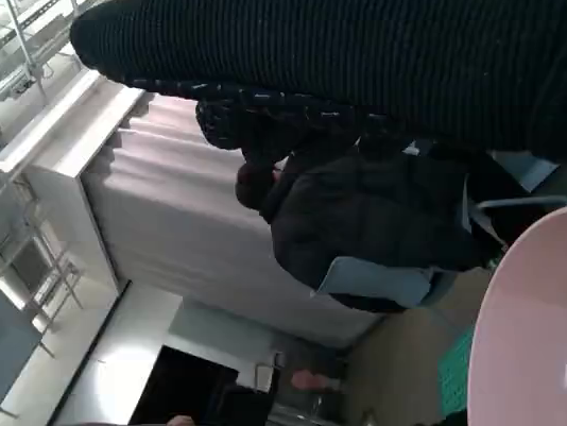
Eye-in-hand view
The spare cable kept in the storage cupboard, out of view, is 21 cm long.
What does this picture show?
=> A sideways view of a room where someone in a dark jacket is by a chair in front of a pale curtain, with a dark ribbed object and a pink rounded object close to the camera.
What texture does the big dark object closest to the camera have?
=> ribbed, with fine parallel ridges
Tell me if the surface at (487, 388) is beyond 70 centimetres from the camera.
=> no
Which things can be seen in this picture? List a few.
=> person, chair, curtain, pink rounded object
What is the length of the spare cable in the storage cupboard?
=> 21 cm
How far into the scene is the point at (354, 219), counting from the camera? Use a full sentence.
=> The camera sees the point at (354, 219) at a depth of 117.0 centimetres.
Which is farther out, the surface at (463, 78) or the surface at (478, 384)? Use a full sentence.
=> Between the surface at (463, 78) and the surface at (478, 384), the greater distance from the camera belongs to the surface at (478, 384).
